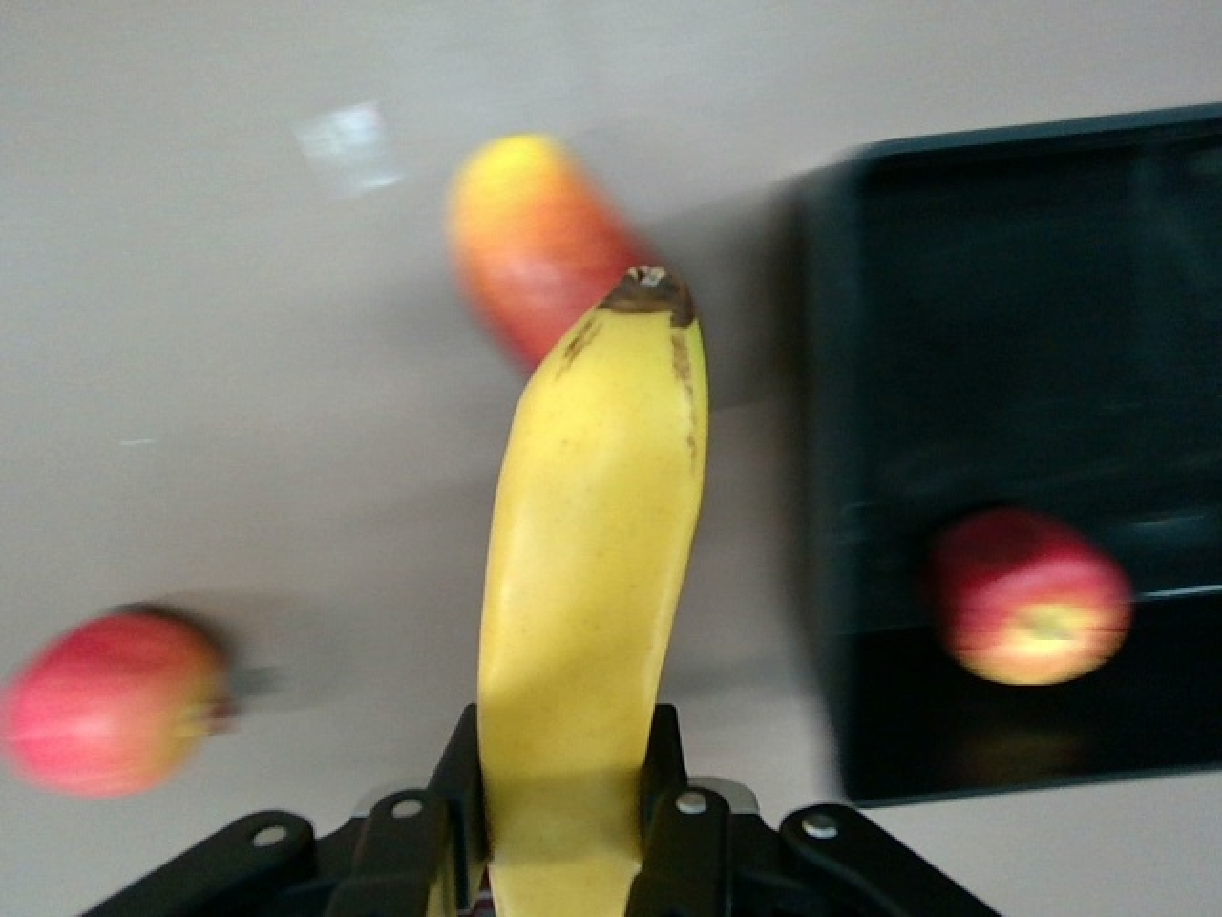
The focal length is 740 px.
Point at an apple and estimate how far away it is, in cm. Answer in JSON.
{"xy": [1033, 602], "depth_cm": 29.6}
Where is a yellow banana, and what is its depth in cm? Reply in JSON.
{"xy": [600, 486], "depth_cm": 11.7}
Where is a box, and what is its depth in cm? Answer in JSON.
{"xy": [1012, 342], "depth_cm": 31.8}
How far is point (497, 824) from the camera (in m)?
0.132
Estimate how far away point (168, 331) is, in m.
0.308
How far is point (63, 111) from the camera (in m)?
0.276
